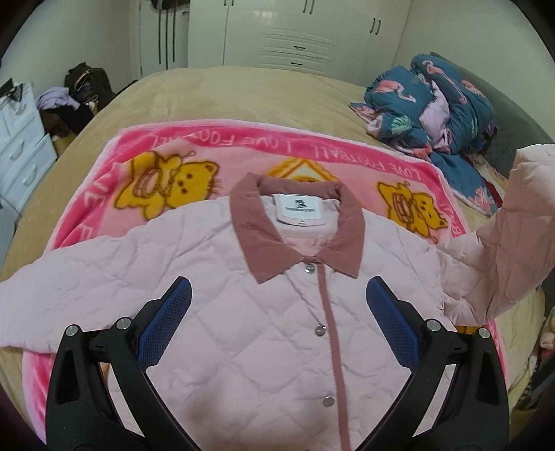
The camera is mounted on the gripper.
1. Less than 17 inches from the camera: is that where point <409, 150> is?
Nope
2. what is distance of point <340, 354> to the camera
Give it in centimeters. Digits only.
23.4
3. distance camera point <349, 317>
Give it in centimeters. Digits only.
26.9
